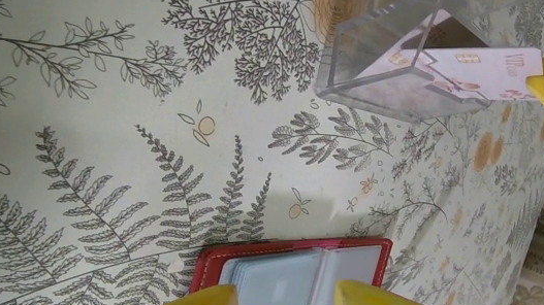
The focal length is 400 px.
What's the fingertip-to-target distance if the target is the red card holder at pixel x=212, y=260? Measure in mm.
78 mm.
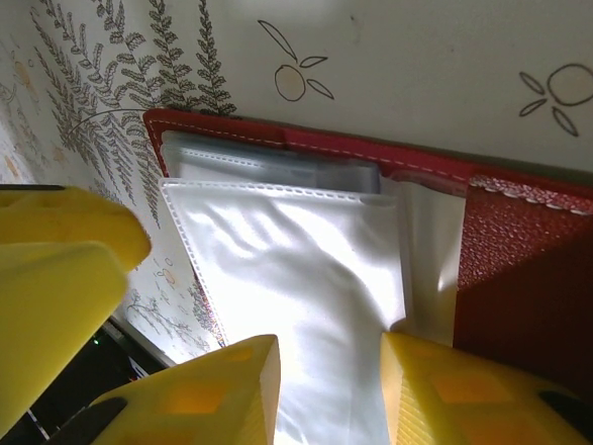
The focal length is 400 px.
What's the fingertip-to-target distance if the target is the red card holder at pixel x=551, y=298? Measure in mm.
50 mm.
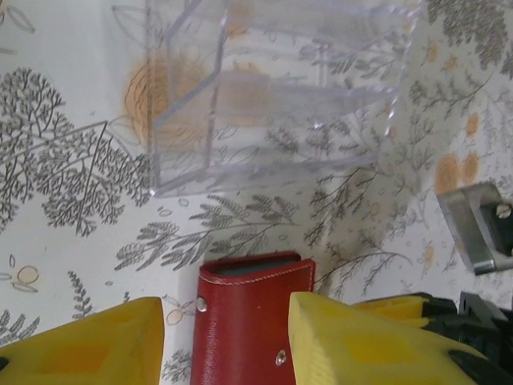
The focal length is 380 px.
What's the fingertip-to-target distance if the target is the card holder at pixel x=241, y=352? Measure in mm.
114 mm.
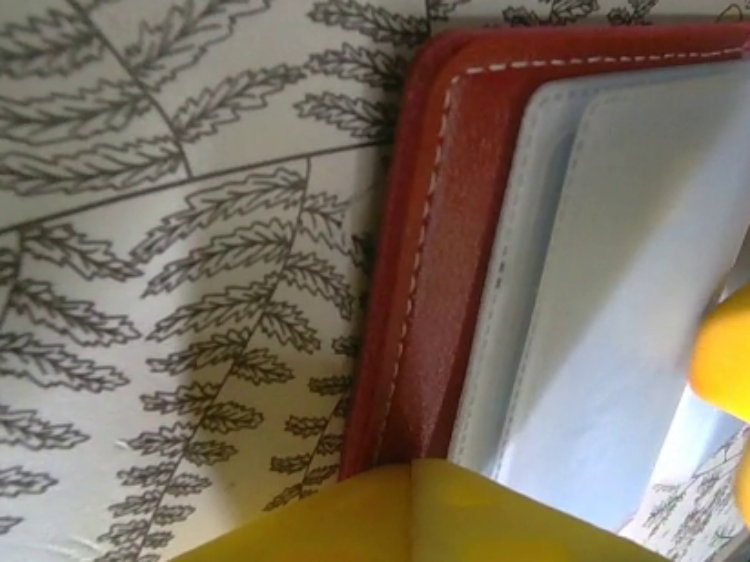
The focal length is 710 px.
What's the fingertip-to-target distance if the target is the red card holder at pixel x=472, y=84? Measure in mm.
56 mm.
